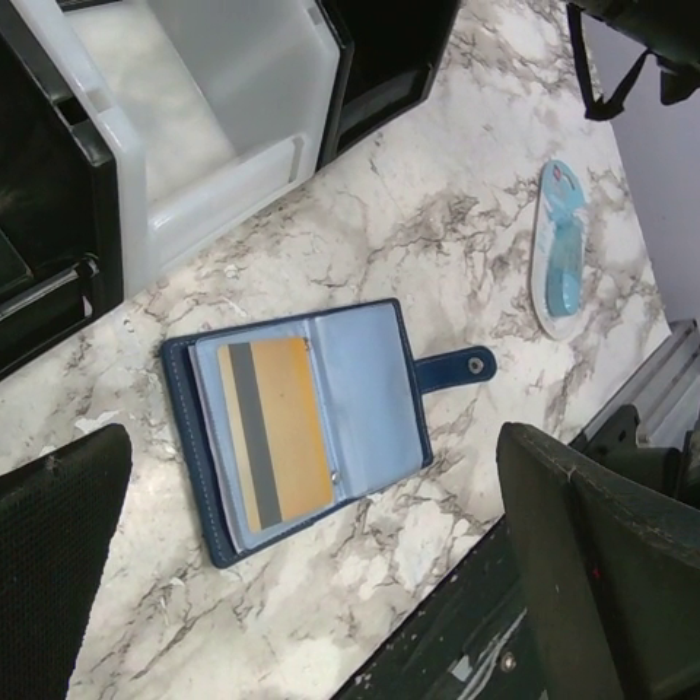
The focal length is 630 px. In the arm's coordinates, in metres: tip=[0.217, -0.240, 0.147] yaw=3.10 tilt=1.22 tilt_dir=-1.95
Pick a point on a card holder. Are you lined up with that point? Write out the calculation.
Card holder: pixel (371, 382)
Where the gripper would land if lowered straight down: (86, 458)
Error right in the image ≈ 0.148 m
Error up in the image ≈ 0.046 m
Image right, in the arm's axes = (cos(yaw), sin(yaw)) = (cos(3.10), sin(3.10)) = (-0.999, 0.042)
Image up, in the arm's axes = (-sin(yaw), cos(yaw)) = (-0.042, -0.999)
Move = error right · image right + error up · image up = 0.148 · (-0.999, 0.042) + 0.046 · (-0.042, -0.999) = (-0.150, -0.040) m
Target = tip + move = (0.217, -0.240) + (-0.150, -0.040) = (0.067, -0.280) m
Length of the move = √((-0.150)² + (-0.040)²) = 0.155 m
Lined up (within 0.02 m)? 0.155 ≥ 0.02, so no
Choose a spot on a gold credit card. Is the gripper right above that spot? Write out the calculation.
Gold credit card: pixel (267, 371)
Where the gripper would land if lowered straight down: (86, 458)
Error right in the image ≈ 0.078 m
Error up in the image ≈ 0.044 m
Image right, in the arm's axes = (cos(yaw), sin(yaw)) = (cos(3.10), sin(3.10)) = (-0.999, 0.042)
Image up, in the arm's axes = (-sin(yaw), cos(yaw)) = (-0.042, -0.999)
Move = error right · image right + error up · image up = 0.078 · (-0.999, 0.042) + 0.044 · (-0.042, -0.999) = (-0.080, -0.041) m
Target = tip + move = (0.217, -0.240) + (-0.080, -0.041) = (0.137, -0.281) m
Length of the move = √((-0.080)² + (-0.041)²) = 0.090 m
Lined up (within 0.02 m)? 0.090 ≥ 0.02, so no
